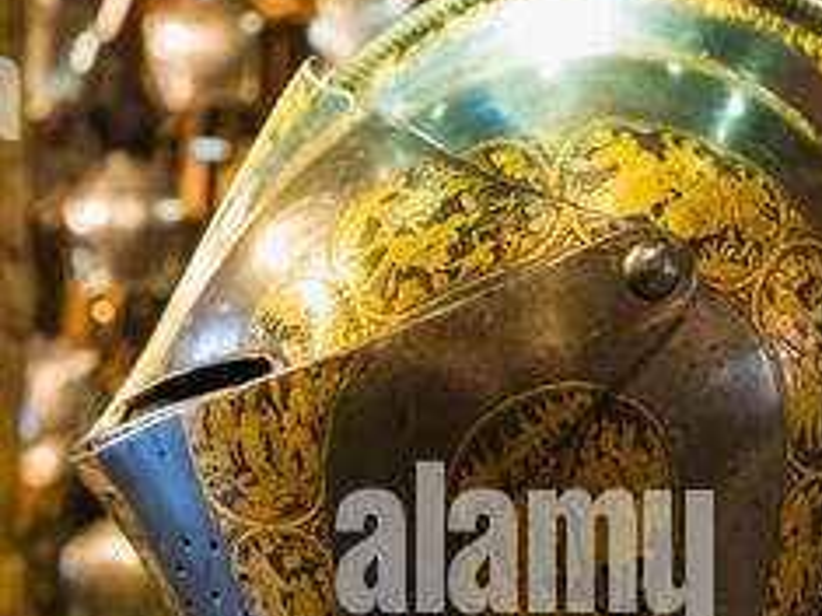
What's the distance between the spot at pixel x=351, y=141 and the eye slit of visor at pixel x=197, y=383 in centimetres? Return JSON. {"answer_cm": 9.7}
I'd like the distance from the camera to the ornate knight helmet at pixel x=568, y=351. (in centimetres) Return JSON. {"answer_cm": 87.7}
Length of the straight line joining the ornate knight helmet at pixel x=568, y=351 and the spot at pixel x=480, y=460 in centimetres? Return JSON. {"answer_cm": 4.5}
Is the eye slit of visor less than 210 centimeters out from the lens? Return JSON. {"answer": true}
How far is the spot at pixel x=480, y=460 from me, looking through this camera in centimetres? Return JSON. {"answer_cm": 88.5}
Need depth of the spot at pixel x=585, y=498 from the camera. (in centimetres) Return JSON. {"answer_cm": 88.7}
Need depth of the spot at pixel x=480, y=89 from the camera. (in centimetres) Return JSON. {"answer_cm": 93.1}
